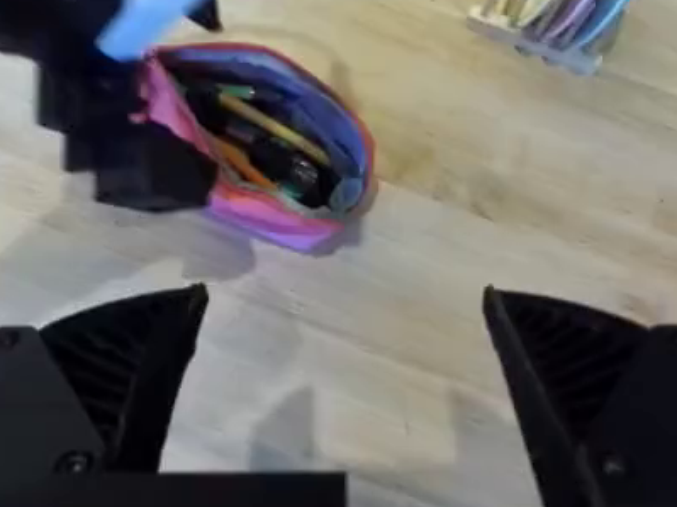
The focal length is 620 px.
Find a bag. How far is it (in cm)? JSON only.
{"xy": [257, 204], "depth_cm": 44.0}
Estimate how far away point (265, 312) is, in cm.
48.0
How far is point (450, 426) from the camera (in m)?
0.462
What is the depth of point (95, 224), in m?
0.493
